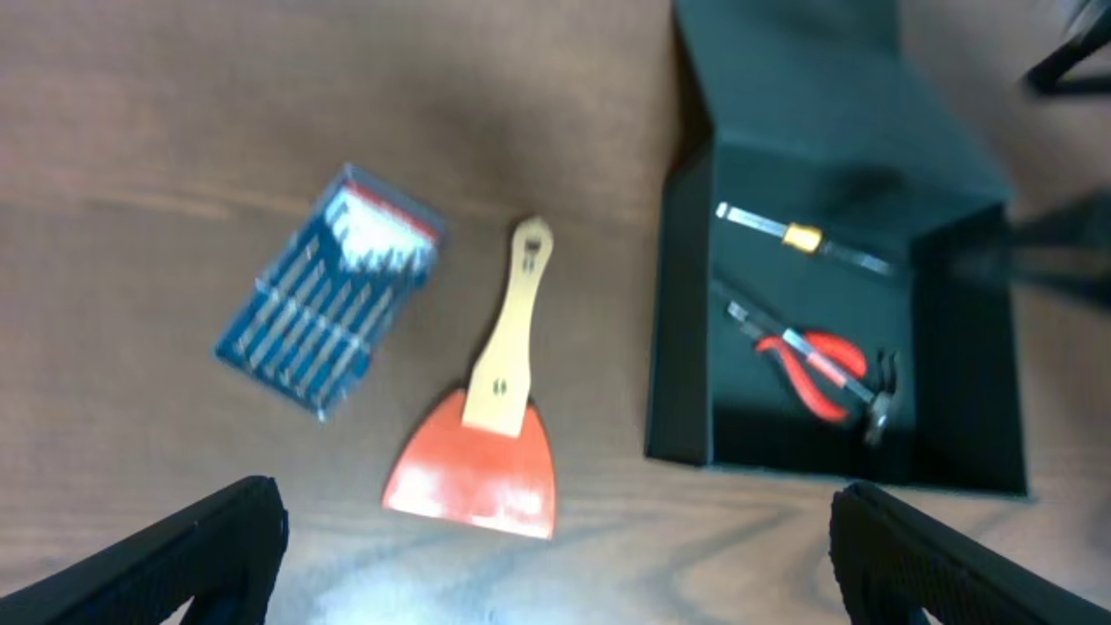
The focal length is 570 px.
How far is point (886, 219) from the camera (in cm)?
38.7
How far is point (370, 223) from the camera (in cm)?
33.7
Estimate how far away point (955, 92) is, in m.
0.46
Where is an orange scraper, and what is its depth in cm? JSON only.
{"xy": [473, 476], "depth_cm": 31.3}
